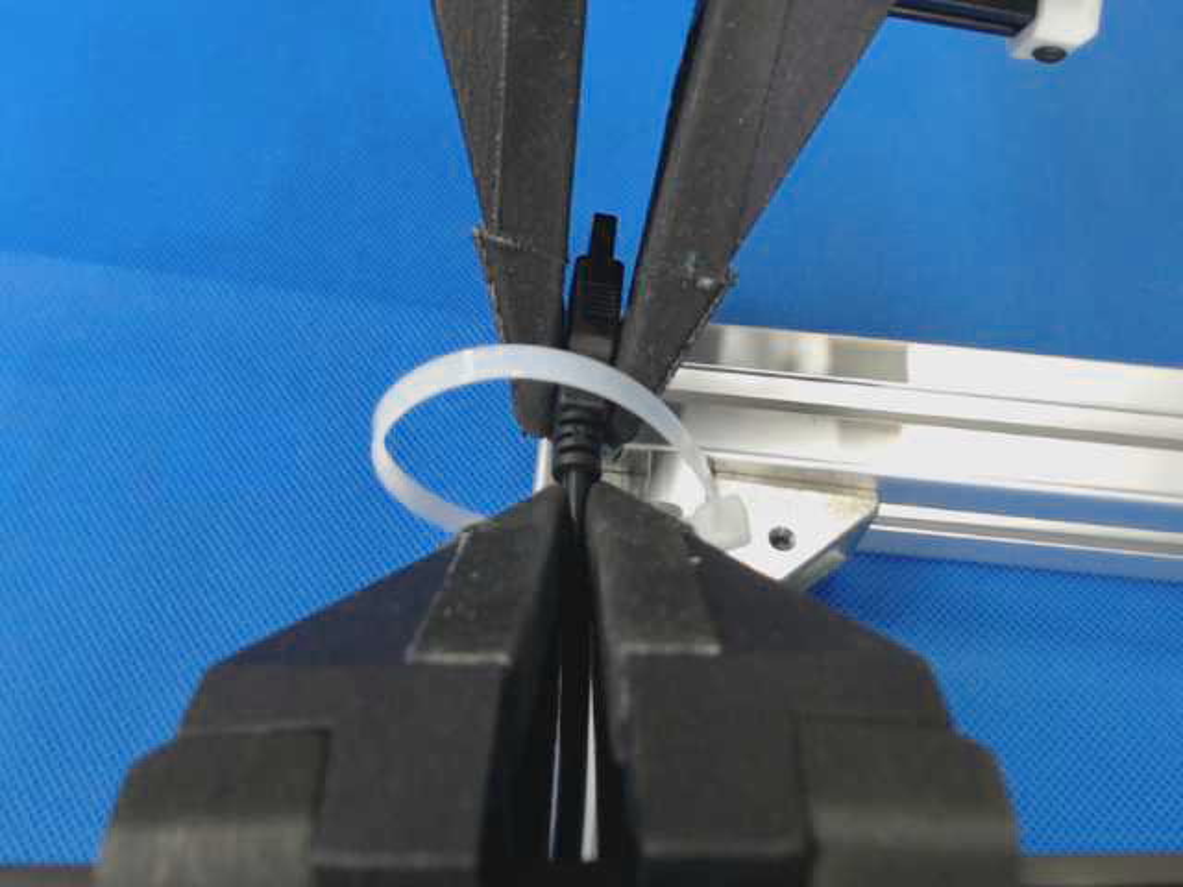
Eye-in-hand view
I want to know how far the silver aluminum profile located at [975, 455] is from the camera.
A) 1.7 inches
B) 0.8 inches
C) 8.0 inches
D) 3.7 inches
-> C
